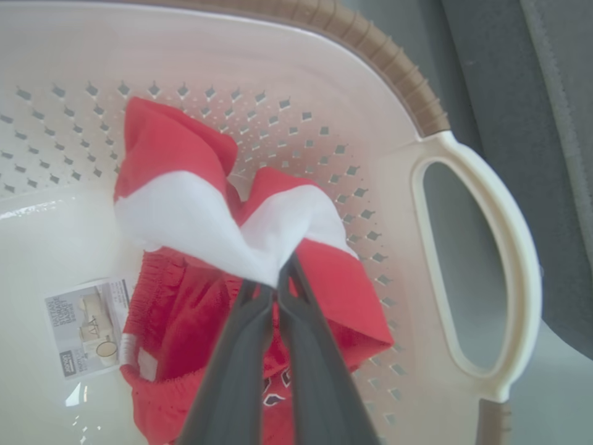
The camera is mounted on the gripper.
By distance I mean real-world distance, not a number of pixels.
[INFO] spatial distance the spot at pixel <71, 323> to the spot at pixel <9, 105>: 15 cm
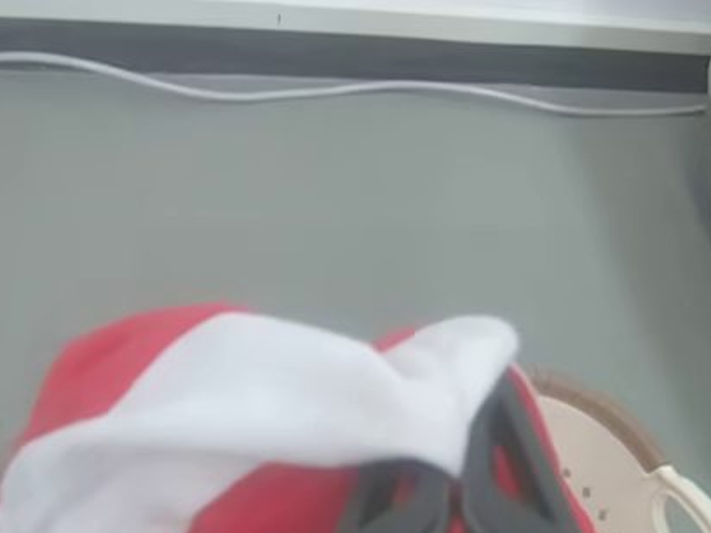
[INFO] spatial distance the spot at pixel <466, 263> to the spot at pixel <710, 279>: 20 cm
